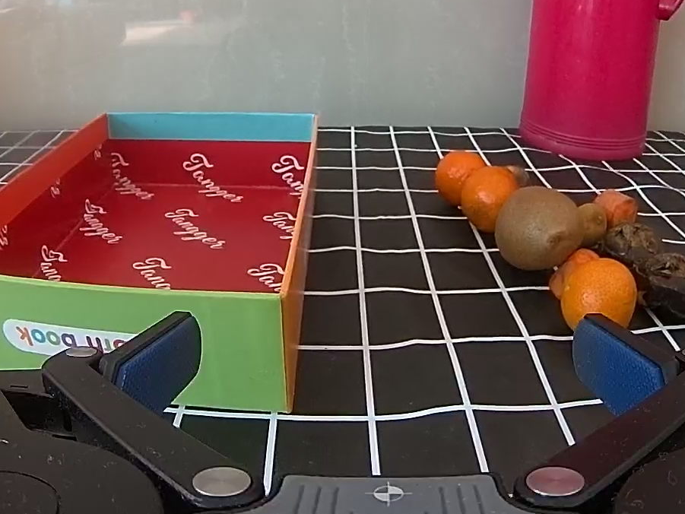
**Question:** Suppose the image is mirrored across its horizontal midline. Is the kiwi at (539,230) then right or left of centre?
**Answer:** Right.

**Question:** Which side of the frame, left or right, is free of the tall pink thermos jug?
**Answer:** Left.

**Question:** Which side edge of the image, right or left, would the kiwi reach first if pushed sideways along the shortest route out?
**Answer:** Right.

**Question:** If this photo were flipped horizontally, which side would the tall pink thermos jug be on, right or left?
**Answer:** Left.

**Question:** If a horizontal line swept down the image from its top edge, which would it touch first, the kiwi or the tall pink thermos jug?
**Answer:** The tall pink thermos jug.

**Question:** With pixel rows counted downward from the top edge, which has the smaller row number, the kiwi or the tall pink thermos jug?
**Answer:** The tall pink thermos jug.

